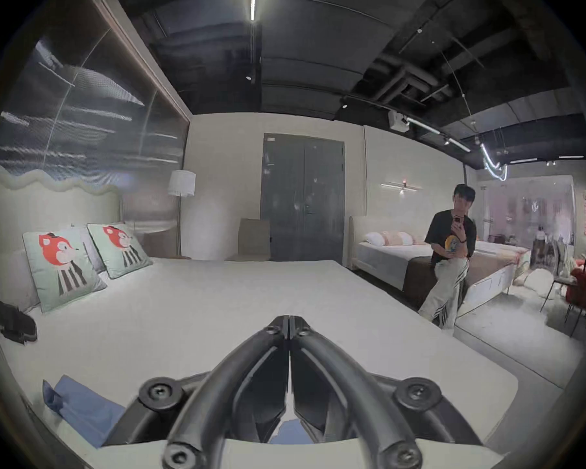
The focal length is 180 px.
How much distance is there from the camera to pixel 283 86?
2.092m

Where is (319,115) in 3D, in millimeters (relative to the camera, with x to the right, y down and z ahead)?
(474, -2136, 2866)

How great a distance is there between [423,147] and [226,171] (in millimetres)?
4289

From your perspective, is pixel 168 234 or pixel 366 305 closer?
pixel 366 305

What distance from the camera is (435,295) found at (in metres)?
0.989

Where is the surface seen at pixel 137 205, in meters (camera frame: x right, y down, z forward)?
(-1.705, -0.328, 1.530)

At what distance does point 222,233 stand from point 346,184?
7.404ft

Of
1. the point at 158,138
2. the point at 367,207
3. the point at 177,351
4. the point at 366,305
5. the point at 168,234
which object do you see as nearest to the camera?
the point at 177,351

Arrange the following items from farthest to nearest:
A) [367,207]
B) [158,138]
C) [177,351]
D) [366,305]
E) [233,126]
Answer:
1. [367,207]
2. [233,126]
3. [158,138]
4. [366,305]
5. [177,351]

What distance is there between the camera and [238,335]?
0.465m

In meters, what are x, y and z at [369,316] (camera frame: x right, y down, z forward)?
(0.276, 0.294, 0.584)

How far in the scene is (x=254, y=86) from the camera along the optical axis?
269.5 centimetres

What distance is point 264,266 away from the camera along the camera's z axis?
1.268 m

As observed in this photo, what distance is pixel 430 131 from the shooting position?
2.890 meters

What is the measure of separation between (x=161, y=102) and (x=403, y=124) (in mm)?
4330

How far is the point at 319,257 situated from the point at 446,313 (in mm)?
2325

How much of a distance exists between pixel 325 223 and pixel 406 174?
211.7cm

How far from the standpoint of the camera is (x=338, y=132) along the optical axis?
300.2cm

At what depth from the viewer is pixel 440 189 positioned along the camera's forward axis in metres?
3.435

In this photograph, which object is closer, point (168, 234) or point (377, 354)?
point (377, 354)

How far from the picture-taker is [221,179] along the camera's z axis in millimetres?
2771

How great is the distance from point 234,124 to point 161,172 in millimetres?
1500

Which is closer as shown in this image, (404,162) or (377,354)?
(377,354)
